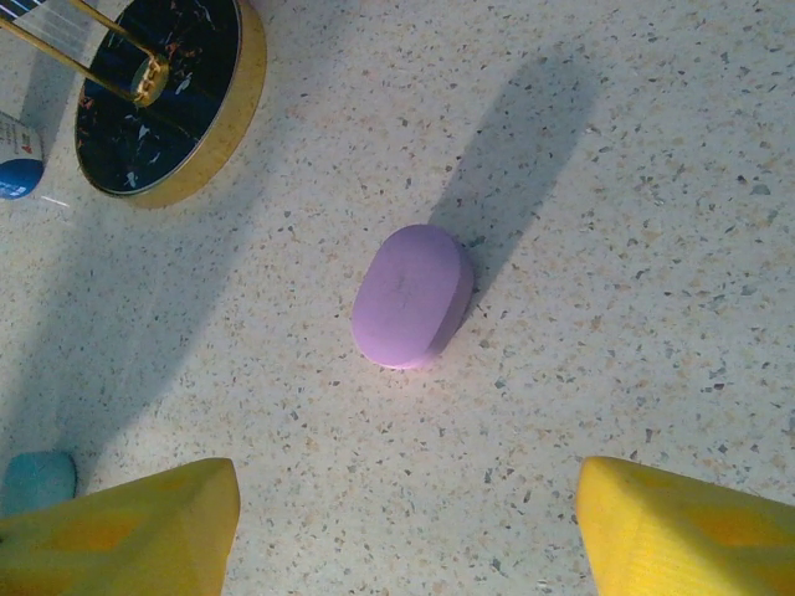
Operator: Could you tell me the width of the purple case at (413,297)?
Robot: ~4.3 centimetres
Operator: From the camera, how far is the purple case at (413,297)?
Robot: ~18.8 centimetres
